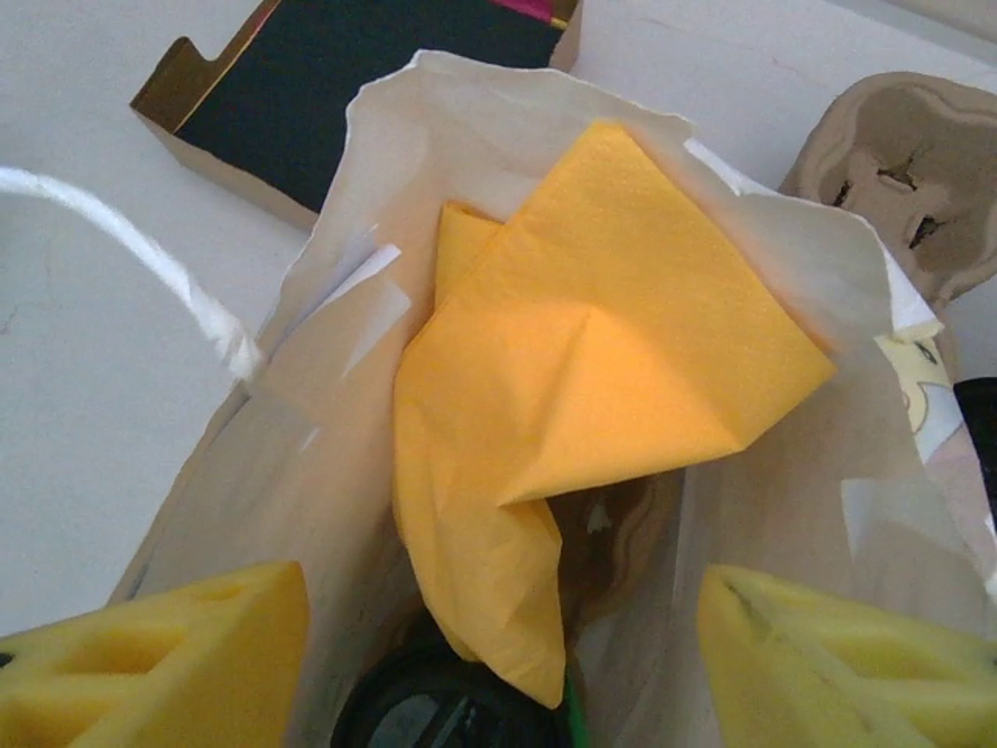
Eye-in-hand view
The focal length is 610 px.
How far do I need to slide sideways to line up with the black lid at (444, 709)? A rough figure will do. 20 millimetres to the left.
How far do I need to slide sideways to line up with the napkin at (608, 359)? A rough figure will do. 26 millimetres to the right.
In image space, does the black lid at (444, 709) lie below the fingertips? Yes.
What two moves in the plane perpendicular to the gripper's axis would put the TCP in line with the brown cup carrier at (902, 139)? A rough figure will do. 214 millimetres to the right / 39 millimetres up.
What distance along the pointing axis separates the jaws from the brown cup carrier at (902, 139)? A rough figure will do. 280 millimetres.
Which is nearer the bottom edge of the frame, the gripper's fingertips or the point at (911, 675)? The point at (911, 675).
